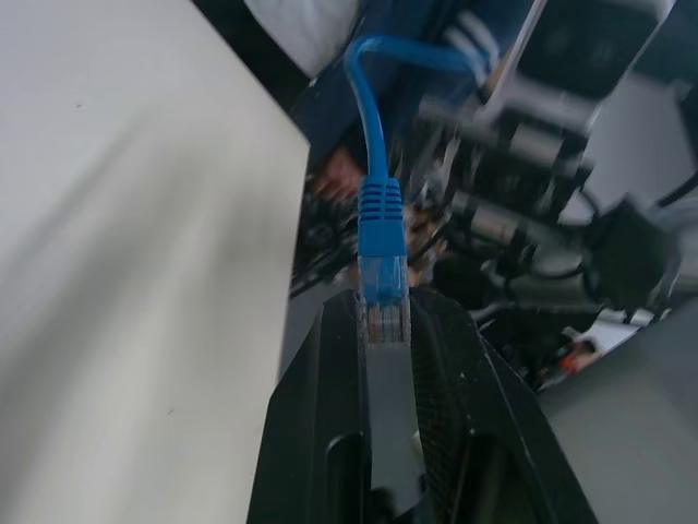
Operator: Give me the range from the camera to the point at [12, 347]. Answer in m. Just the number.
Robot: 0.162
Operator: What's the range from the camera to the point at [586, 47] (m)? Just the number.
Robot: 0.156
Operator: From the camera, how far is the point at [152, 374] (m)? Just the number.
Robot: 0.209
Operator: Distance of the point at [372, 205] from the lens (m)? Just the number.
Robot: 0.104
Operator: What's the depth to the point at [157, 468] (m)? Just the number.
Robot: 0.186
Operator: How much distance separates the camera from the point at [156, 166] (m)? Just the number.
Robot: 0.301
